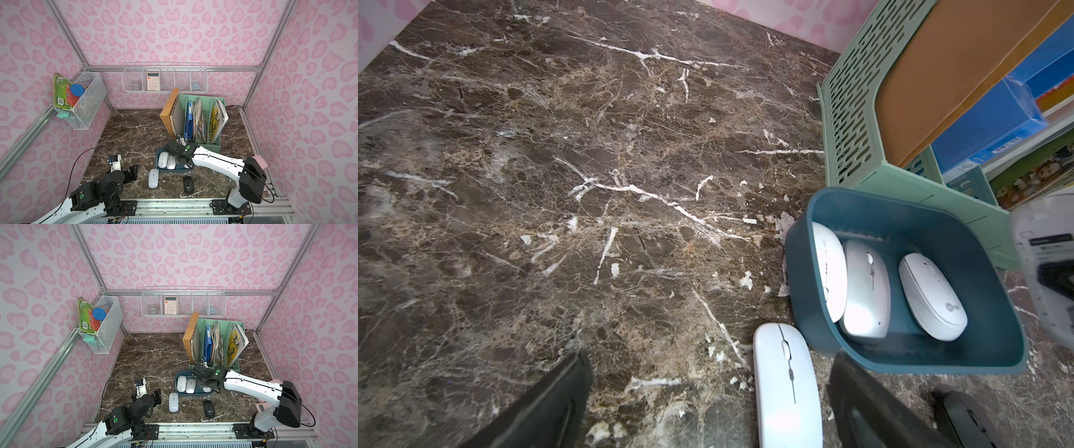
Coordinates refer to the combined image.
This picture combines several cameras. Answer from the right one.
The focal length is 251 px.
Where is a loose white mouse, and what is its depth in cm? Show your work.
Location: (784, 387)
Endpoints: (756, 388), (817, 383)
Span in the image = sqrt((817 - 756)^2 + (388 - 383)^2) = 61 px
True span ≈ 5.5 cm
Distance = focal length * true span / span in the image = 251 * 5.5 / 61 = 22.6 cm
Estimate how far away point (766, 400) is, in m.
0.206
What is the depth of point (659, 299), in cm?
23.8
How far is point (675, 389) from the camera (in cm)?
21.2
